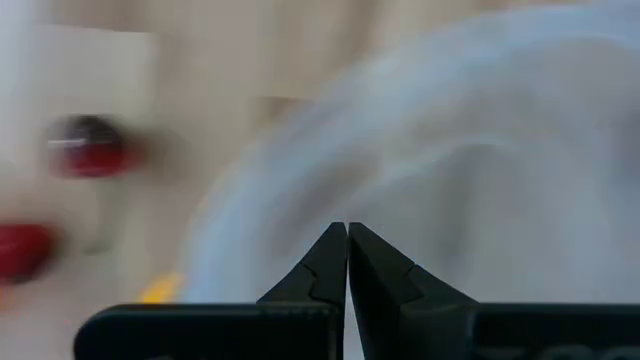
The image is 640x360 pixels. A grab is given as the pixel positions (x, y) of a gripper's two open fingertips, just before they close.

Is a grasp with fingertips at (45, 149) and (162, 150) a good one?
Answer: Yes

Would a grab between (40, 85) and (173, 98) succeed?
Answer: No

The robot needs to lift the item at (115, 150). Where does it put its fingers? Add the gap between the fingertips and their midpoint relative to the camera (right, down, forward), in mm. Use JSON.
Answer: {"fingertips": [[51, 145], [156, 147]], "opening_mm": 40, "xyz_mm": [-83, -14, 122]}

